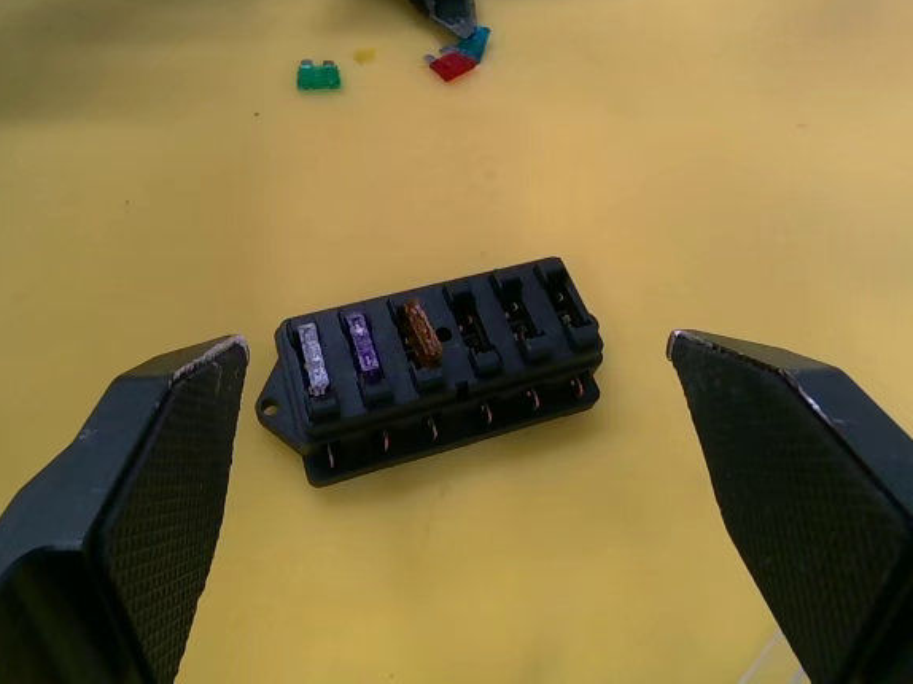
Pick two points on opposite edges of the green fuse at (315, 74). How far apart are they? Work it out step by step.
Physical size ≈ 1.8 cm
Edge pixels: (298, 74), (339, 74)
Size in pixels = 339 − 298 = 41 px
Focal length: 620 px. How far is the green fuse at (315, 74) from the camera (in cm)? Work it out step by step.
Depth = focal length × physical size / size in pixels = 620 × 1.8 / 41 = 27.2 cm
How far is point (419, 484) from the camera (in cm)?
18.7
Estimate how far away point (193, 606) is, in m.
0.08
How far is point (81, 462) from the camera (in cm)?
6.3
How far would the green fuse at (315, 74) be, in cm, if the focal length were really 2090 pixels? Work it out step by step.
Depth = focal length × physical size / size in pixels = 2090 × 1.8 / 41 = 91.8 cm
